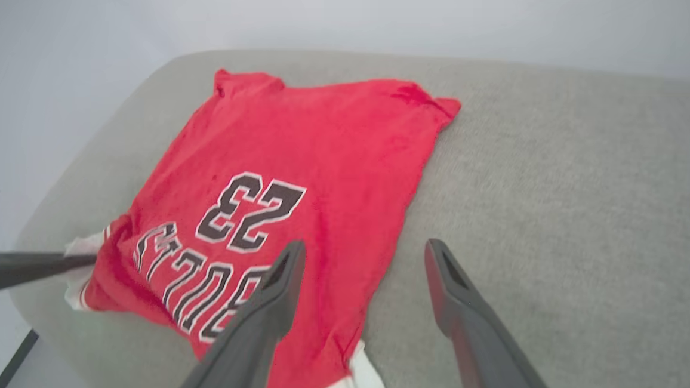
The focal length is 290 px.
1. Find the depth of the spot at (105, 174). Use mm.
Somewhere near 455 mm.
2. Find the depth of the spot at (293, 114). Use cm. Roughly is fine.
Looks like 36 cm.
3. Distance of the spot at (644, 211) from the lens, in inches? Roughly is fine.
It's 8 in away.
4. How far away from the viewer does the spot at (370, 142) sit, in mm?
Estimated at 305 mm.
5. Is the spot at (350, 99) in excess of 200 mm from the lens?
Yes
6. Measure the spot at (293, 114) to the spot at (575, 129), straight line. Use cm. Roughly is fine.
Best guess: 29 cm.
